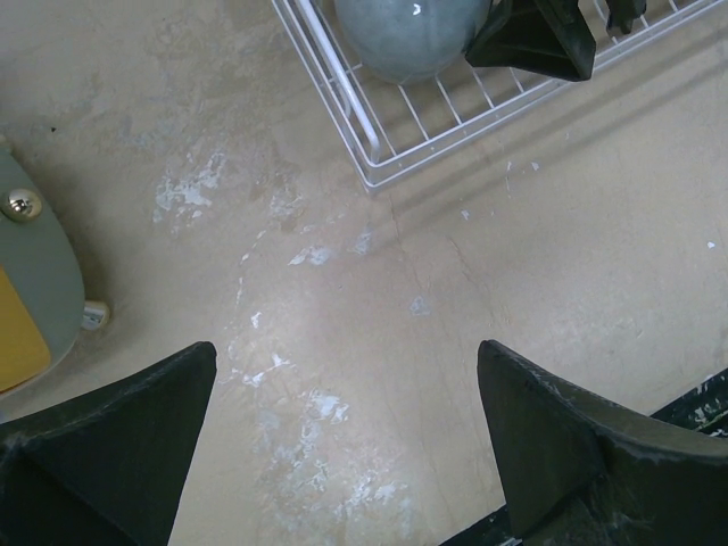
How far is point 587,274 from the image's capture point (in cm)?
36.9

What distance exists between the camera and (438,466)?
1.202 feet

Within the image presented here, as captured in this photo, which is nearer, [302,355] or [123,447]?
[123,447]

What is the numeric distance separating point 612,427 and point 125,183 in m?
0.386

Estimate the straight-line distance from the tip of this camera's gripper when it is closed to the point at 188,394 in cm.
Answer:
5.0

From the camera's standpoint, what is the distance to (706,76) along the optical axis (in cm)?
37.2

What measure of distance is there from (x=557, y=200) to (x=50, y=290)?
15.12 inches

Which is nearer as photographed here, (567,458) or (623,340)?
(567,458)

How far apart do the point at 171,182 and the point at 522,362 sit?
0.331m

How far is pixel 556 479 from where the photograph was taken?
0.289 feet

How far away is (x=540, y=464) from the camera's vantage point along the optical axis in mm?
96

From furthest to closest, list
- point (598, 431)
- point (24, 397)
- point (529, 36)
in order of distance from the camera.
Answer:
point (24, 397)
point (529, 36)
point (598, 431)

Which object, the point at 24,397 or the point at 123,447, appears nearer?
the point at 123,447

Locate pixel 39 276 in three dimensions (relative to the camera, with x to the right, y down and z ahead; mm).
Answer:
(-216, 0, 285)

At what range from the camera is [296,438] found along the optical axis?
0.363m

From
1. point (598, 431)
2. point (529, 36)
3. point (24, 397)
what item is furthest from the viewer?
point (24, 397)

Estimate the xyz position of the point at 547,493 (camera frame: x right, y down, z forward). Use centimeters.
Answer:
(3.8, 4.6, 9.3)

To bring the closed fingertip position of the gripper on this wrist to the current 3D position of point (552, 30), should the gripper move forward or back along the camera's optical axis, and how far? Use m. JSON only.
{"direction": "forward", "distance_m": 0.075}

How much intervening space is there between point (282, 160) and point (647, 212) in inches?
12.18

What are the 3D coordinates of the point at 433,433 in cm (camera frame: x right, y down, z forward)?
(5.3, 13.0, 36.6)

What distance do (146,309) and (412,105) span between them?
0.276m

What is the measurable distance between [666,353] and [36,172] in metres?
0.545

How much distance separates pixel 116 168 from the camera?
1.177 feet

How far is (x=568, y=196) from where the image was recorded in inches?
14.52

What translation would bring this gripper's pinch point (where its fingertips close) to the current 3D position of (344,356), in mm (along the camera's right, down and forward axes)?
(-13, 40, 216)

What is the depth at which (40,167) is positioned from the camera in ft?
1.171

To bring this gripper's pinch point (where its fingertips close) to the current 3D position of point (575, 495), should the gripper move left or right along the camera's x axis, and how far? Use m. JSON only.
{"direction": "right", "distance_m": 0.046}
